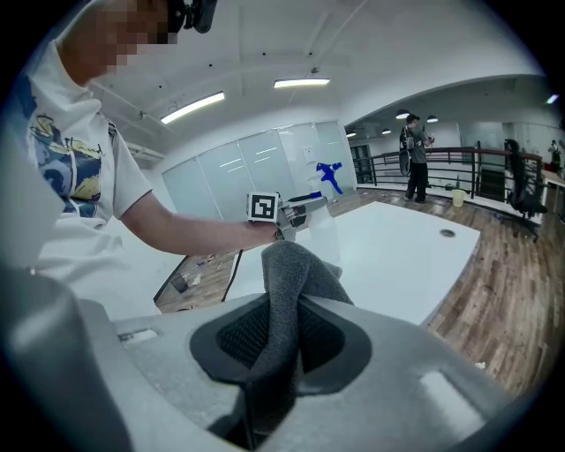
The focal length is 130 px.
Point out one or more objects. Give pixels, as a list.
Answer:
- cloth (285,290)

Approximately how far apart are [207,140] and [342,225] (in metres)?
3.748

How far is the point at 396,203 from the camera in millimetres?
2234

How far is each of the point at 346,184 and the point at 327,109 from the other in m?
2.468

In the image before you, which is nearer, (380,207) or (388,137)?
(380,207)

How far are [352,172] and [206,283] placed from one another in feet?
16.260

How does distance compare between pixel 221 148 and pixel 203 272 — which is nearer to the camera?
pixel 203 272

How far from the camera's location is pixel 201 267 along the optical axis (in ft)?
7.775

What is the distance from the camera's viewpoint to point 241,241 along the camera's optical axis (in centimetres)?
32.0

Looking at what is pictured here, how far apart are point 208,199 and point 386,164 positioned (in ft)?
18.608

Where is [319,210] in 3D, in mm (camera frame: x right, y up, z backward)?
(96, 43, -346)

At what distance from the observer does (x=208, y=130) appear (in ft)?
8.786

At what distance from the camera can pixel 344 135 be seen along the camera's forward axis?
3.588 metres

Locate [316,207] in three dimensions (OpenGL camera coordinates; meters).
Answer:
(0.084, 0.047, -0.326)

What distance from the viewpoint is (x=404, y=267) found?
285mm

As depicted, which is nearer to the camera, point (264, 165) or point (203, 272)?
point (203, 272)

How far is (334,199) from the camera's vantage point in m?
3.884

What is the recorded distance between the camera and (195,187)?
297.1cm
